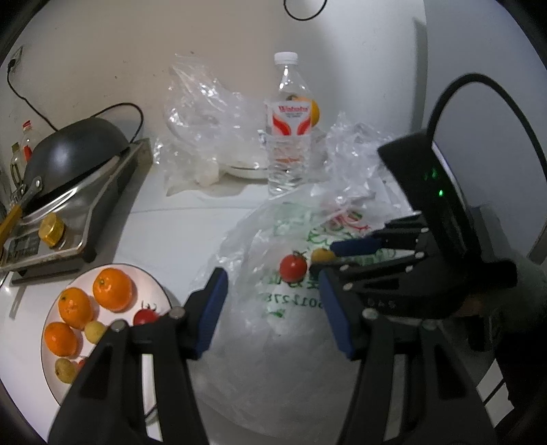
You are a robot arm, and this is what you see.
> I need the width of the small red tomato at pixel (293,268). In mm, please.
28 millimeters
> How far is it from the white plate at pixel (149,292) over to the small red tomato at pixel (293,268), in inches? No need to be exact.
6 inches
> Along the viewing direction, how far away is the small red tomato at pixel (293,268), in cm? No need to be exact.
19 centimeters
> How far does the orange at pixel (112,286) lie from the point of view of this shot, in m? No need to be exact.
0.14 meters
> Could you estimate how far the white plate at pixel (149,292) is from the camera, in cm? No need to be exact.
17 centimeters
